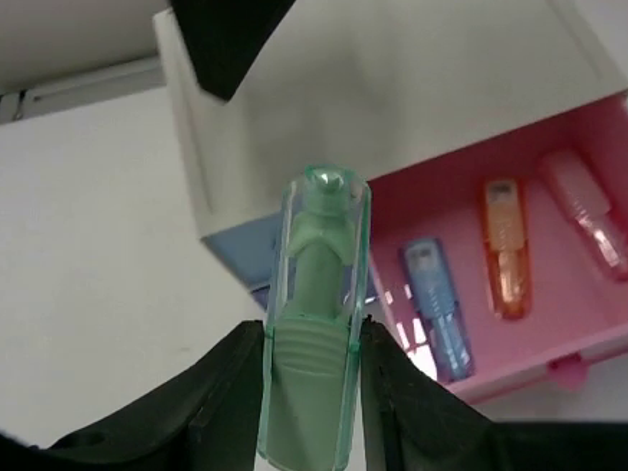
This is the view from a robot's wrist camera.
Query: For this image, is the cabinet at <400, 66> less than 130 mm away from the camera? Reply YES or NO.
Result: NO
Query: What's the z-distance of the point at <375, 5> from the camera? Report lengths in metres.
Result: The point at <375, 5> sits about 0.339 m away.
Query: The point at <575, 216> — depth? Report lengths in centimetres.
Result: Maybe 32.2 cm.
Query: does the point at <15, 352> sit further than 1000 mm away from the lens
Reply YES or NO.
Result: NO
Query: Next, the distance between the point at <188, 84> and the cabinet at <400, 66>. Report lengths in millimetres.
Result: Around 125 mm, point to point.
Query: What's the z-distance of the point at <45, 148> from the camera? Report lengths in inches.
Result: The depth is 22.2 in.
